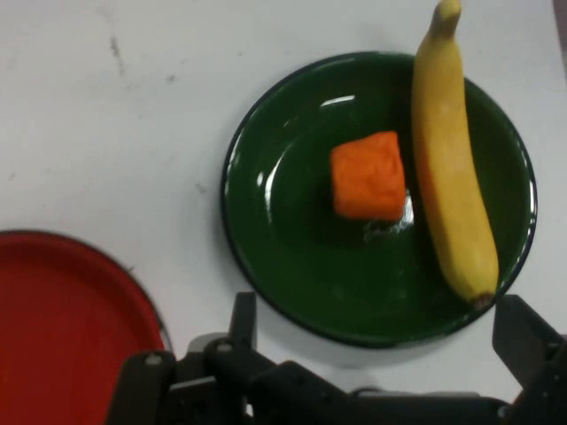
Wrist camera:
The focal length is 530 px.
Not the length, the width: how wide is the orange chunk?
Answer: I'd put it at 4.8 cm.
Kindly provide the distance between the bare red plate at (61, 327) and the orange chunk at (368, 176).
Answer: ~23.6 cm
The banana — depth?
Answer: Around 37.1 cm.
